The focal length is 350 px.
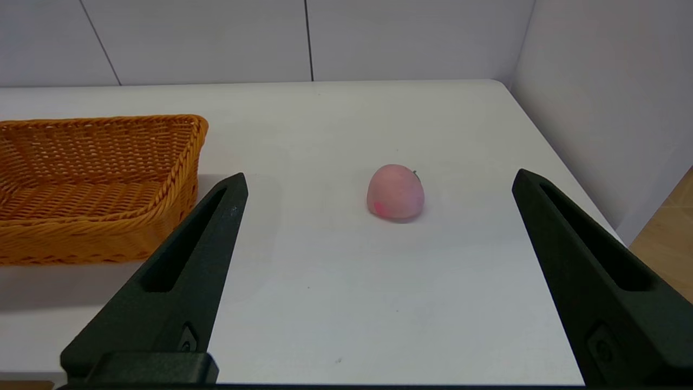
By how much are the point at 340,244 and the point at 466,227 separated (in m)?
0.14

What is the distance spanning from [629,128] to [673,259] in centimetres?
14.8

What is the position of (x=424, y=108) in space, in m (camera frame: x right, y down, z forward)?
(0.133, -0.149, 0.602)

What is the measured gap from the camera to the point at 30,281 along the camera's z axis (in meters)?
0.36

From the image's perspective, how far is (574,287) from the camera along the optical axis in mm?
88

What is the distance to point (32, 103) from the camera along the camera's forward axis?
0.72 m

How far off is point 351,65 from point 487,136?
1.023 ft

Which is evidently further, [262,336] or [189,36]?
[189,36]

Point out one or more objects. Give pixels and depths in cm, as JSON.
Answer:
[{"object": "peach", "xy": [395, 192], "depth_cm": 37.8}]

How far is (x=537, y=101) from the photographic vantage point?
1.966 ft

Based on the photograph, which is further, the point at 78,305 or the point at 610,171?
the point at 610,171

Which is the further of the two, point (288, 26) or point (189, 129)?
point (288, 26)

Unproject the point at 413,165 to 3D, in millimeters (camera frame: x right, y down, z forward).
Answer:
(90, -41, 479)

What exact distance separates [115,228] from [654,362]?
35.8 cm

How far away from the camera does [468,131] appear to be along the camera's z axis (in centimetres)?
54.0

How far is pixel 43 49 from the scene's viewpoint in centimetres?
70.9

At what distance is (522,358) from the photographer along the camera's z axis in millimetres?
276

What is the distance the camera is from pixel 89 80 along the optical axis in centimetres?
75.5
